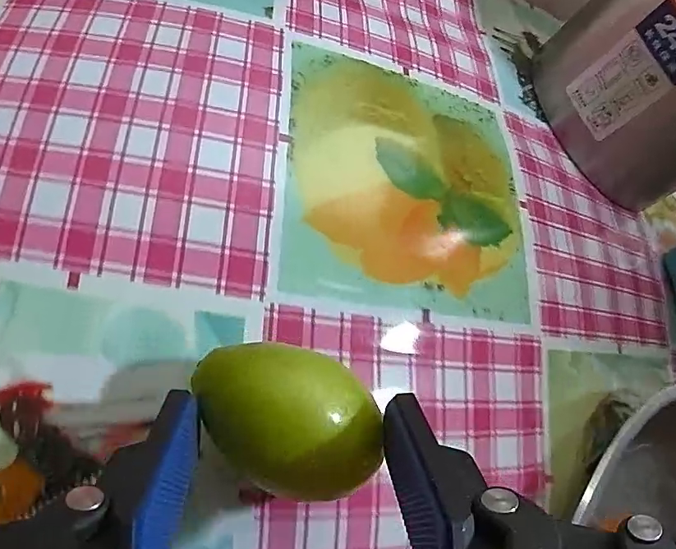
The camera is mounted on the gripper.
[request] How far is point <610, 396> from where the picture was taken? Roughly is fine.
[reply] 22 cm
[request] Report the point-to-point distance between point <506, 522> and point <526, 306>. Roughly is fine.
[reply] 15 cm
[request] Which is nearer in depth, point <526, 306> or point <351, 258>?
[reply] Point <351, 258>
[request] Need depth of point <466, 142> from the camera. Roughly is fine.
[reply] 23 cm
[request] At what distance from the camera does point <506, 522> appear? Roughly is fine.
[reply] 7 cm
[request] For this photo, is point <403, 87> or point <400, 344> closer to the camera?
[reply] Point <400, 344>
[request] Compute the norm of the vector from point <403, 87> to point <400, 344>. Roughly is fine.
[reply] 12 cm
